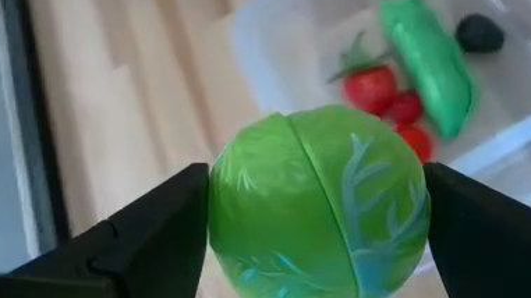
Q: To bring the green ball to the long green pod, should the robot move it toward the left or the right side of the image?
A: Right.
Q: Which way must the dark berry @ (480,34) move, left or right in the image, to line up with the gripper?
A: Left.
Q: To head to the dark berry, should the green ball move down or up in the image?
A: Up.
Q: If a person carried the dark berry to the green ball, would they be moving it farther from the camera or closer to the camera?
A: Closer.
